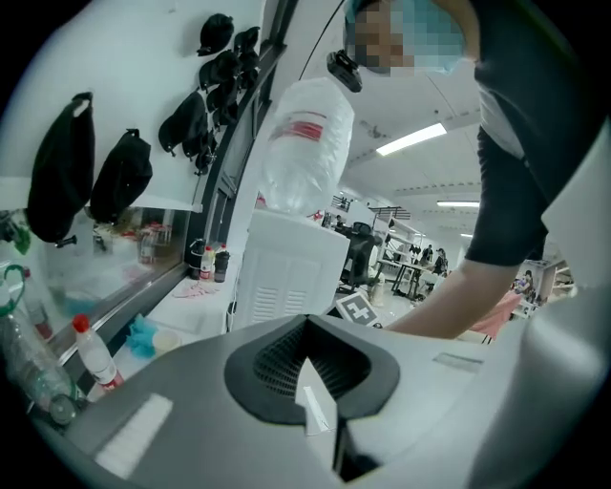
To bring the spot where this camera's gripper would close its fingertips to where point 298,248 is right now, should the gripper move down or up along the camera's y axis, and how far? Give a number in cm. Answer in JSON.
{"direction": "up", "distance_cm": 4.1}

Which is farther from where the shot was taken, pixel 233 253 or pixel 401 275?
pixel 401 275

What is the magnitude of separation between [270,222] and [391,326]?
30.9 centimetres

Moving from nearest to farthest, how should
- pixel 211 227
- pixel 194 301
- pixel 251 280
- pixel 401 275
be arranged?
pixel 251 280
pixel 194 301
pixel 211 227
pixel 401 275

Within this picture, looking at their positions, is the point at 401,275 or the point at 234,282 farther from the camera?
the point at 401,275

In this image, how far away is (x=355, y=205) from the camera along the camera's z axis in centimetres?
443.1

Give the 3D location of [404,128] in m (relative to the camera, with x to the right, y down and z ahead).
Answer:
(1.609, -1.886, 1.692)

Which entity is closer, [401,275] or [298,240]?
[298,240]

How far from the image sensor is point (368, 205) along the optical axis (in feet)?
15.07

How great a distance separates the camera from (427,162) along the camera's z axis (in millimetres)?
2213

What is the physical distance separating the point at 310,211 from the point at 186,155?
0.66m

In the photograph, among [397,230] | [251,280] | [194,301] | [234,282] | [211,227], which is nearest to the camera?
[251,280]

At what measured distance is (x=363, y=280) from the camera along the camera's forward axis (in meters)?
1.90

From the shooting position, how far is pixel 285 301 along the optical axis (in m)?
0.37

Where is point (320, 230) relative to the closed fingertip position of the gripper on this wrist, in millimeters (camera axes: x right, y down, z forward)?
(29, -86, 249)

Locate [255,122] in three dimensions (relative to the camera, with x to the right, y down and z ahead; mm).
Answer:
(-560, -1349, 1272)

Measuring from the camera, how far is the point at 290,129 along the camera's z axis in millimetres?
338

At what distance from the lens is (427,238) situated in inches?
165.42

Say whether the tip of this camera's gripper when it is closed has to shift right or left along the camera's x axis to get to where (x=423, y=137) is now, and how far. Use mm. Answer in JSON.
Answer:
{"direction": "right", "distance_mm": 1625}

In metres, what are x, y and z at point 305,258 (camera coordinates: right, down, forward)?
(0.001, 0.037, 0.360)

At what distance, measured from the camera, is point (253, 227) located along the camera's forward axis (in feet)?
0.99

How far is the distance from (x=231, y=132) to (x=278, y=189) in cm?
86.0

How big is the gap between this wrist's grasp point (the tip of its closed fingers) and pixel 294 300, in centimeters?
28.5

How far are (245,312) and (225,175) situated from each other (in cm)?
117.7

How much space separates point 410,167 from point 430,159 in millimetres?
562

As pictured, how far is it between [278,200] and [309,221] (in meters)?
0.10

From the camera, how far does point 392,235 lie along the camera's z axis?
3.64 metres
